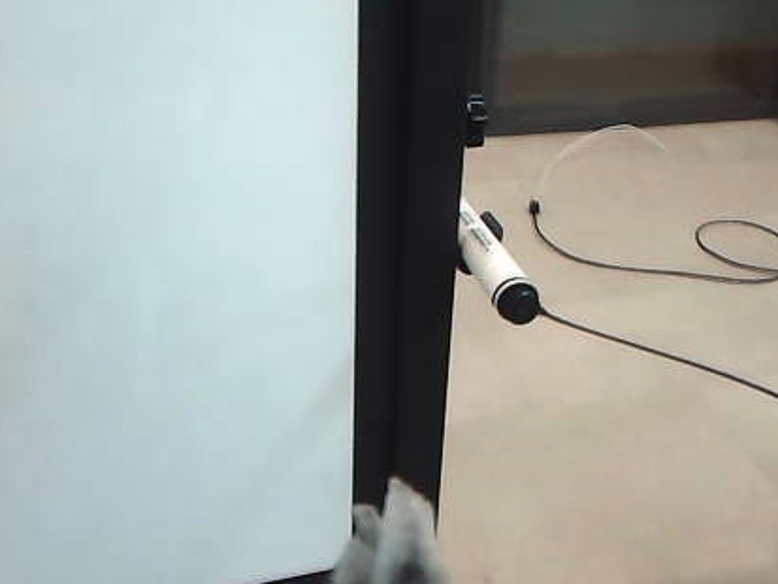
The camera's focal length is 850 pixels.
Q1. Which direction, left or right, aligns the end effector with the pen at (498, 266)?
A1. I'd say right.

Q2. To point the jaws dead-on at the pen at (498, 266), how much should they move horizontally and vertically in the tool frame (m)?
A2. It's 0.02 metres right and 0.09 metres down in the gripper's frame.

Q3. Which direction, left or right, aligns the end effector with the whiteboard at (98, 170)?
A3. I'd say left.

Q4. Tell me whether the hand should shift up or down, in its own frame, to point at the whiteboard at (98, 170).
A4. Shift down.

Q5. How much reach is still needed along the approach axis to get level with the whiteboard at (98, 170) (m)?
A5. Close to 0.18 metres.

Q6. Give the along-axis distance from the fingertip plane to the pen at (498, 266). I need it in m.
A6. Something like 0.18 metres.

